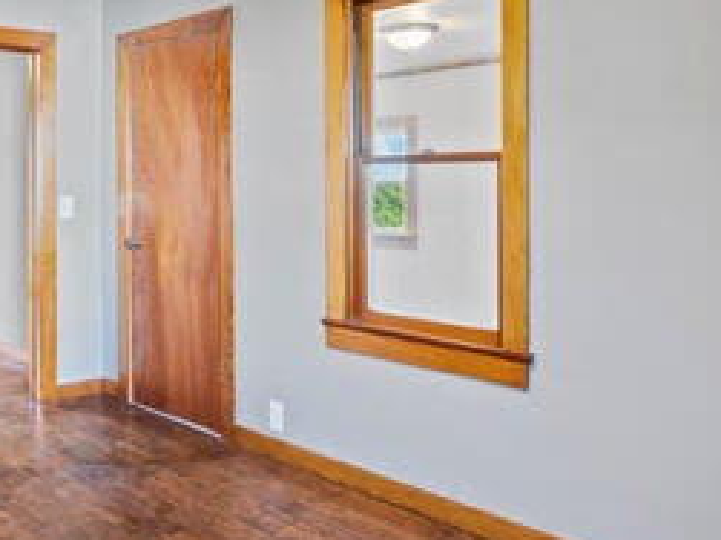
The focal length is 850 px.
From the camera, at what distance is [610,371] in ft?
10.2

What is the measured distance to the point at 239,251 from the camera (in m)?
4.33

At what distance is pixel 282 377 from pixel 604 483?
157 cm

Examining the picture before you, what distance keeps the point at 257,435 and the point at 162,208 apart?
54.3 inches

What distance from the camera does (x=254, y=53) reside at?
4.16m

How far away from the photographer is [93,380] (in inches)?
206

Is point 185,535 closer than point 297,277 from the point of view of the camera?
Yes

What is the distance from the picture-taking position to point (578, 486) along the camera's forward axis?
321 cm

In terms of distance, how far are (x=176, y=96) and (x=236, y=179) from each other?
2.28 feet

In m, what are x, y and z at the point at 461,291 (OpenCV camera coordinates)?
(0.39, 0.08, 3.75)

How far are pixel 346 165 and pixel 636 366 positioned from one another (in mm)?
1451

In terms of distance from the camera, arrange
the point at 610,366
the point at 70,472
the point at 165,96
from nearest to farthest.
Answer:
the point at 610,366, the point at 70,472, the point at 165,96

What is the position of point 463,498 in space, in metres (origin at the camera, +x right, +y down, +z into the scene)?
(0.36, 0.86, 3.53)

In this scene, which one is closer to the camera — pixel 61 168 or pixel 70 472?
pixel 70 472

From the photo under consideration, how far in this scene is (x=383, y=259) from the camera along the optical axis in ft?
12.9

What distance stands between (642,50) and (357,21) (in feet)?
4.32

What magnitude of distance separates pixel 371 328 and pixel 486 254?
1.88 ft

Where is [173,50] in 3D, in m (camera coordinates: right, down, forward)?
(-1.04, -1.22, 4.58)

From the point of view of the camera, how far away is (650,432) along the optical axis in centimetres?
304

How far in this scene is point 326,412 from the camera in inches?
158

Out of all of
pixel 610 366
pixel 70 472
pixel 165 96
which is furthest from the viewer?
pixel 165 96

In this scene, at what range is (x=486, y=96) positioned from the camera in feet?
11.6

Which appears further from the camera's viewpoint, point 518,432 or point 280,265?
point 280,265
